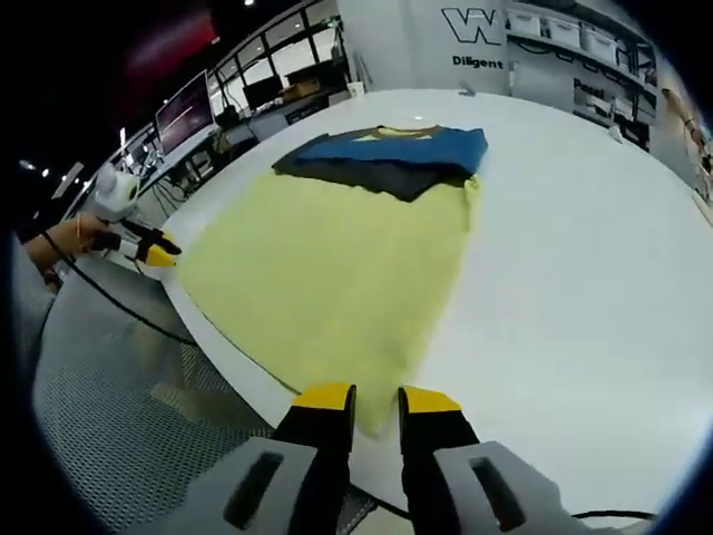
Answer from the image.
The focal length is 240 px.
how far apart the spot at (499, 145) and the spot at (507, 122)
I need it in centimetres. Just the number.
19.4
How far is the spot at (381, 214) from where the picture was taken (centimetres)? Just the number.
22.6
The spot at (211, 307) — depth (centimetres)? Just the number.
19.9
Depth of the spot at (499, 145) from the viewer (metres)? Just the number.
0.301
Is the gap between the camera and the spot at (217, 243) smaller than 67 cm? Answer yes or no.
Yes
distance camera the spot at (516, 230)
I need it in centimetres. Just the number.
18.3
